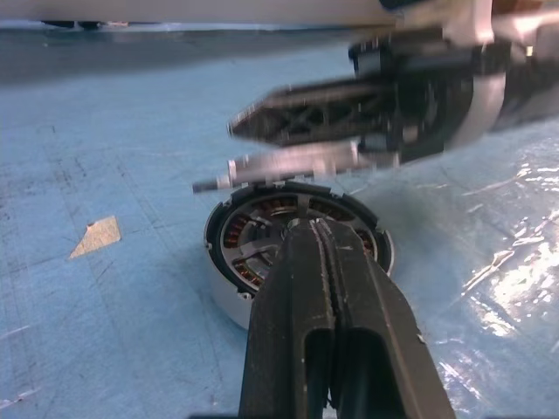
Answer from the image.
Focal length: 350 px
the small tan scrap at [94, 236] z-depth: 20.4 cm
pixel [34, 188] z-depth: 23.5 cm
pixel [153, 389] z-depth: 13.7 cm
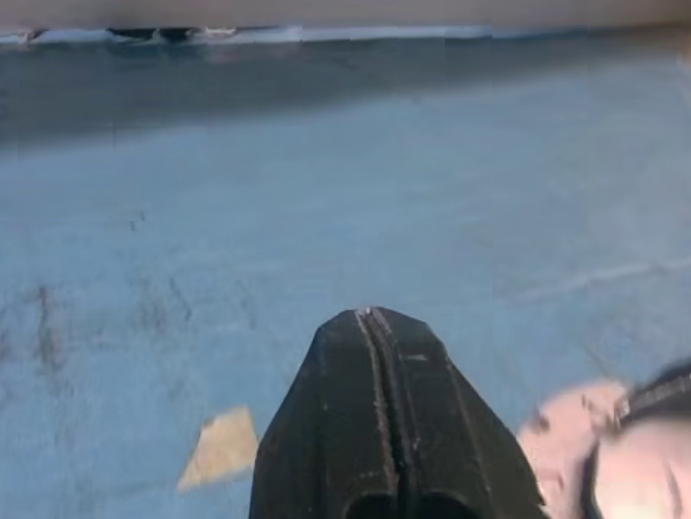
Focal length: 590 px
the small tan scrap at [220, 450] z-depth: 18.5 cm
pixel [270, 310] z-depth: 24.7 cm
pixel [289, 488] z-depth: 6.3 cm
